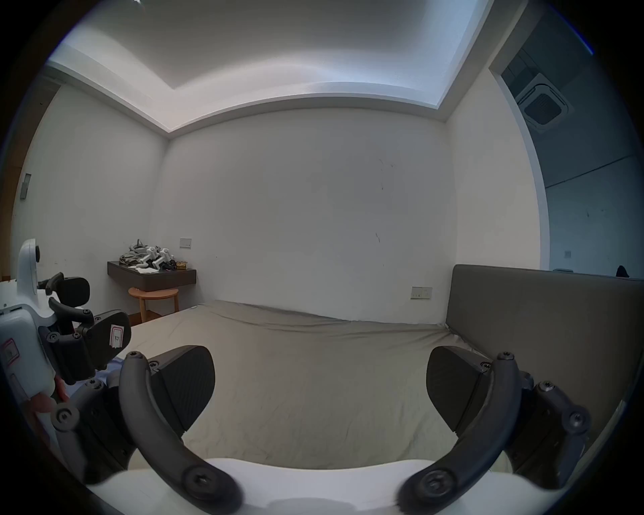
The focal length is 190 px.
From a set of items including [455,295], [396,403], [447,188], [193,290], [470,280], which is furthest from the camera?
[193,290]

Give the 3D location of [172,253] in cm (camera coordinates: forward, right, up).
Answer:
(163.3, -159.9, 4.4)

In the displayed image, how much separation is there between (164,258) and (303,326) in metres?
1.348

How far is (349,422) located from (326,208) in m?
1.341

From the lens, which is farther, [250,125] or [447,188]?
[250,125]

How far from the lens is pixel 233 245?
5.043ft

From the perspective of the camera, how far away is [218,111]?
1419 millimetres

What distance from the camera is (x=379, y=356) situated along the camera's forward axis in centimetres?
85.8

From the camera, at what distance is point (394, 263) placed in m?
1.380

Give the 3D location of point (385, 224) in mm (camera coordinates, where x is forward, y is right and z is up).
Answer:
(1386, 485, 256)

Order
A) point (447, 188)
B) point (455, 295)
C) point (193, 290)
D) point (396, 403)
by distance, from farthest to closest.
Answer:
point (193, 290) > point (447, 188) > point (455, 295) > point (396, 403)

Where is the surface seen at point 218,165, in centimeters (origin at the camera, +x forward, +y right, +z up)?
(155.8, -102.7, 90.8)

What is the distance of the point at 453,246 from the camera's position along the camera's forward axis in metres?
1.314

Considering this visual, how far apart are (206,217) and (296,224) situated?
2.972 ft

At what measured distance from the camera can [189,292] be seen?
1.609 meters

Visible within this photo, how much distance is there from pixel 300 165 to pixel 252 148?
21.07 inches

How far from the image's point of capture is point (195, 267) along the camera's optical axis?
1593 millimetres

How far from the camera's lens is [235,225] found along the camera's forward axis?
1532 millimetres

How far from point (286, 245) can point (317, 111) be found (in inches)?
50.75

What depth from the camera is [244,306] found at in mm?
1454

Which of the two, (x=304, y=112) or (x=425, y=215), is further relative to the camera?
(x=304, y=112)

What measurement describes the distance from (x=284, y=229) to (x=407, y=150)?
1245mm

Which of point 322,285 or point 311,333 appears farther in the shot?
point 322,285
